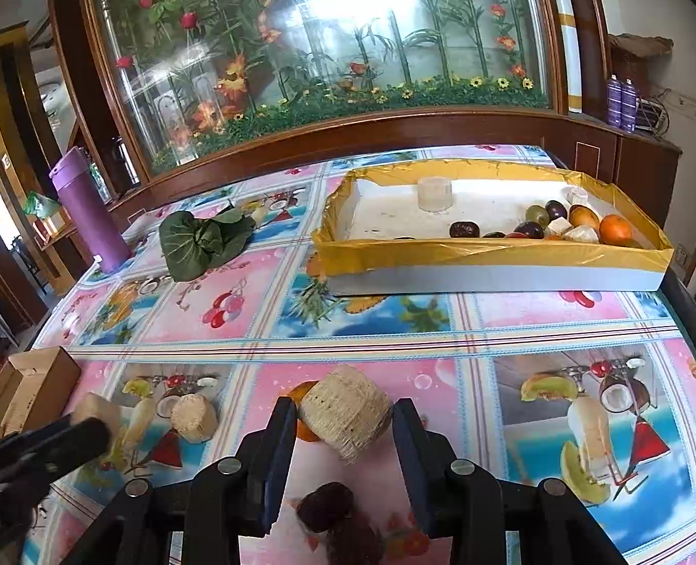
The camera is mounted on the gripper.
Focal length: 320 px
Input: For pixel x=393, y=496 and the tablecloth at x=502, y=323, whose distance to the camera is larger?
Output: the tablecloth at x=502, y=323
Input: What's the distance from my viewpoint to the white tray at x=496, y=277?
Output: 8 in
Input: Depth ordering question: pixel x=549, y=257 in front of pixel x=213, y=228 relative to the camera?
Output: yes
